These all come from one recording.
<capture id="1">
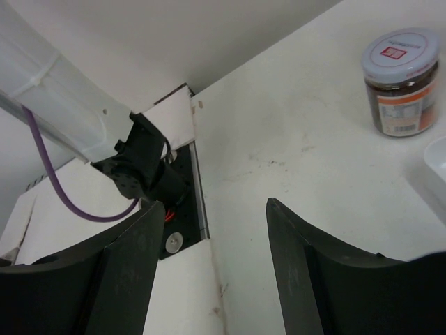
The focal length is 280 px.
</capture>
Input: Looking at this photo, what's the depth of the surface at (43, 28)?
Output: 49.8 cm.
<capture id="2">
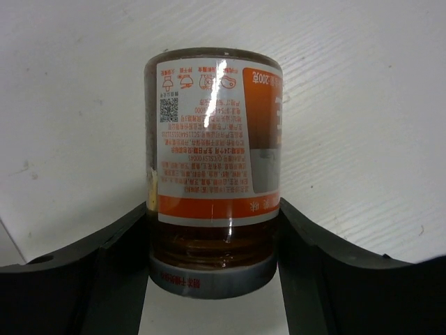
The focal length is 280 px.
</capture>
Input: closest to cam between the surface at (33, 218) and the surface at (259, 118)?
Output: The surface at (259, 118).
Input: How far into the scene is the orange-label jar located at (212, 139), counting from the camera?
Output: 9.7 cm.
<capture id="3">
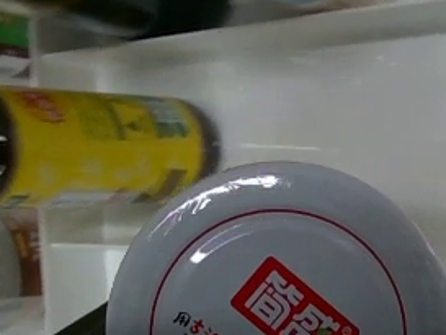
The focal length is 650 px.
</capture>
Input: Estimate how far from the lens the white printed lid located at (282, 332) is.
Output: 10.0 cm.
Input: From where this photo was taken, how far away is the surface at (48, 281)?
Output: 28.5 cm.
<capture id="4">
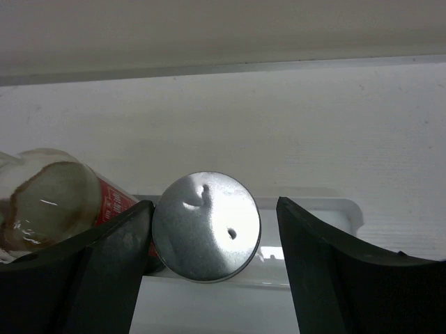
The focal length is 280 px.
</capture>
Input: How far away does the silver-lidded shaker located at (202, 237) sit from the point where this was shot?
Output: 12.1 cm.
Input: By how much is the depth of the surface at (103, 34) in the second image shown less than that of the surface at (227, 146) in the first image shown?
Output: 29.2 cm.
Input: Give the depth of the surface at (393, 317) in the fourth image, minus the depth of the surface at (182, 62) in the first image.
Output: -54.3 cm.
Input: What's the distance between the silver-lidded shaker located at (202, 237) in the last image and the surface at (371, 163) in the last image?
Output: 25.3 cm.
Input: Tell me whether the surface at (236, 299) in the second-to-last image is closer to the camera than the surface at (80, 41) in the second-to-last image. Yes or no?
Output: Yes.
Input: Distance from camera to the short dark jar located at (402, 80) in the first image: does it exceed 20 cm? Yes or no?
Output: Yes.
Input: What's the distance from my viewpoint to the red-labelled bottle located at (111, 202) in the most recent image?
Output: 16.8 cm.
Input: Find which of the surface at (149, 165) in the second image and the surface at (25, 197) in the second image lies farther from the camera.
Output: The surface at (25, 197) in the second image.
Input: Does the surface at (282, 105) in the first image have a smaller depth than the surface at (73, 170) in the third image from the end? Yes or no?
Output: No.
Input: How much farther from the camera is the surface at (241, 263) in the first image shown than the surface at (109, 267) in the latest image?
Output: 22.5 cm.
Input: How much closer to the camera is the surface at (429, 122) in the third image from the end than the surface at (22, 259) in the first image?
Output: 43.6 cm.
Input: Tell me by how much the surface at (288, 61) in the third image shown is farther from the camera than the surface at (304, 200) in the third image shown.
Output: 15.6 cm.
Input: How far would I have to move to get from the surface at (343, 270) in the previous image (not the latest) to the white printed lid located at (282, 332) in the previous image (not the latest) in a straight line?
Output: 1.4 cm.
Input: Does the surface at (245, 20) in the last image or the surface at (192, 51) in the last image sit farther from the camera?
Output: The surface at (192, 51) in the last image.
